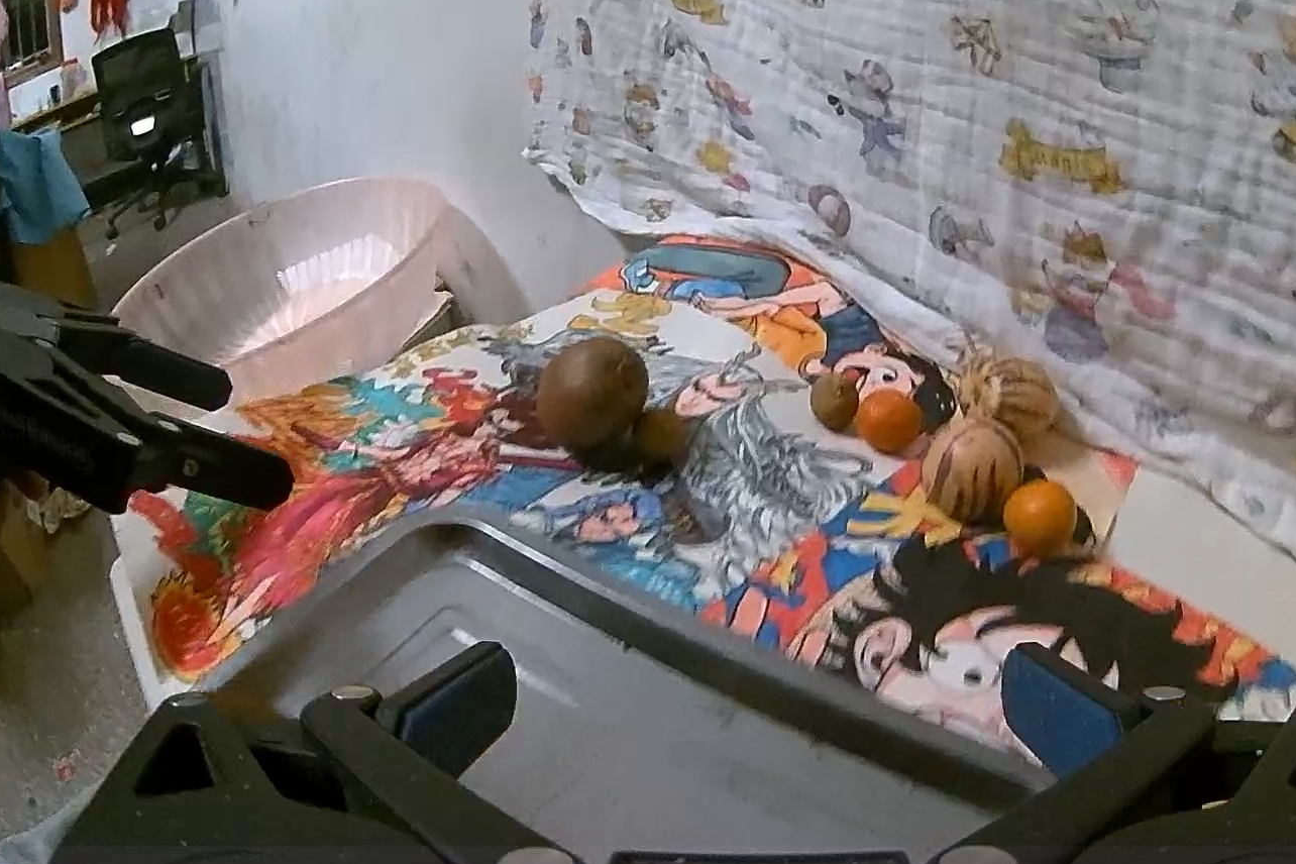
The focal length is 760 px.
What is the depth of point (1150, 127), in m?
0.317
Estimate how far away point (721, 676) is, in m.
0.273
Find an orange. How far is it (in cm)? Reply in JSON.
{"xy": [1039, 517], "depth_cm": 33.0}
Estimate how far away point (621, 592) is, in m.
0.291
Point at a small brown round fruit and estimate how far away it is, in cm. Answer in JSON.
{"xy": [596, 385], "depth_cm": 35.2}
